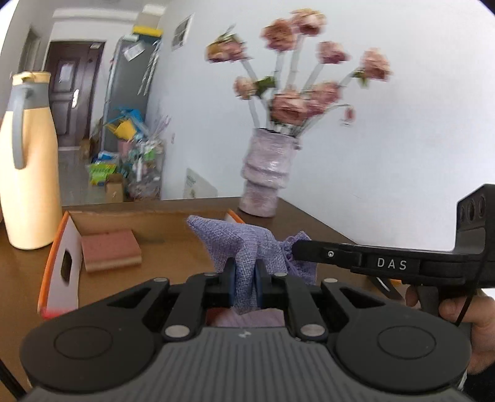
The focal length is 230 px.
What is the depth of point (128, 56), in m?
2.04
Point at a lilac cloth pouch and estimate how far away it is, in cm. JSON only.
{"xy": [243, 242], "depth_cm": 14.1}
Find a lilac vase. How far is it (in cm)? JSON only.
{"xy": [269, 158], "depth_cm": 57.8}
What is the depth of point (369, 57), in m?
0.39
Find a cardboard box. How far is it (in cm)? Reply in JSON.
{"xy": [174, 253], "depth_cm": 39.8}
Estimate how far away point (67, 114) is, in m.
2.98
